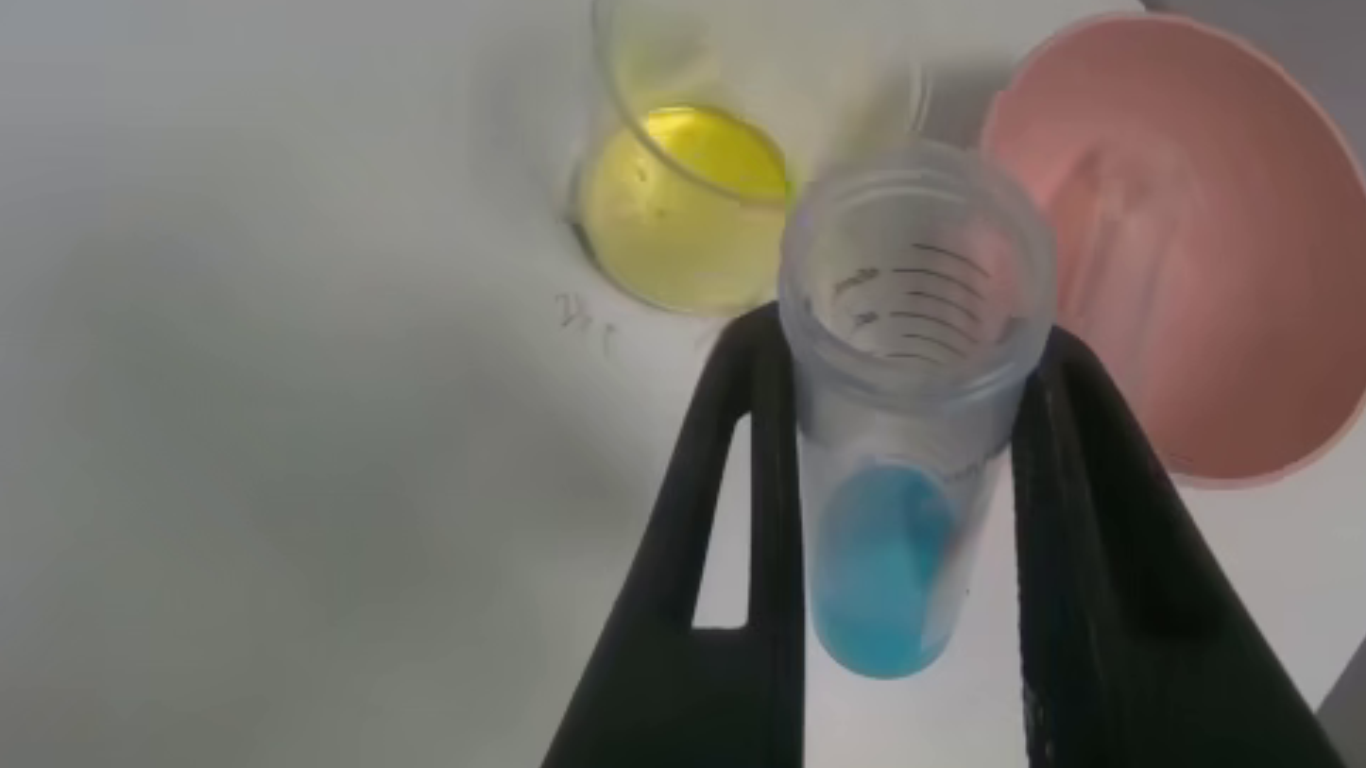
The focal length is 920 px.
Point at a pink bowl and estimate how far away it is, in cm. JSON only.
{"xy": [1248, 364], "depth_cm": 32.3}
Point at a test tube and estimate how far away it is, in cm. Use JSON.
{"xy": [891, 435], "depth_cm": 11.1}
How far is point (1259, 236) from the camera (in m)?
0.327
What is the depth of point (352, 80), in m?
0.281
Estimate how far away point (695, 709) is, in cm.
7.3
